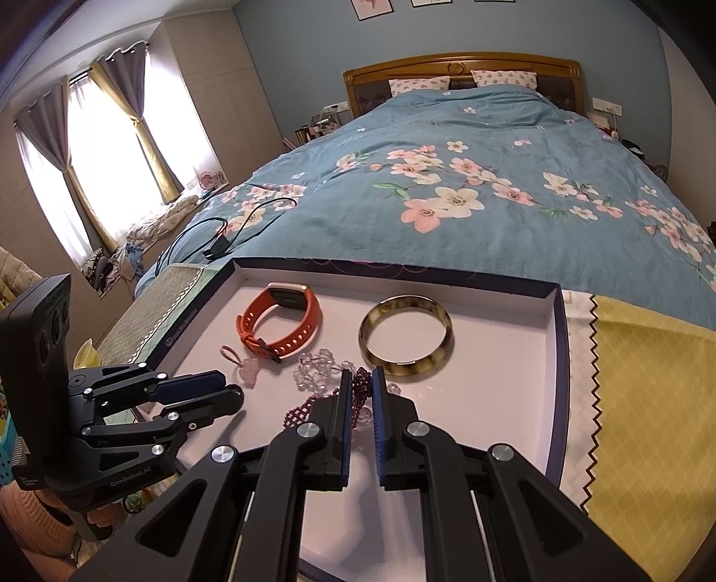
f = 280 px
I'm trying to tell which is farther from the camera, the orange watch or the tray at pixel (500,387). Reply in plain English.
The orange watch is further.
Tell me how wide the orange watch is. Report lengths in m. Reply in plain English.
roughly 0.064 m
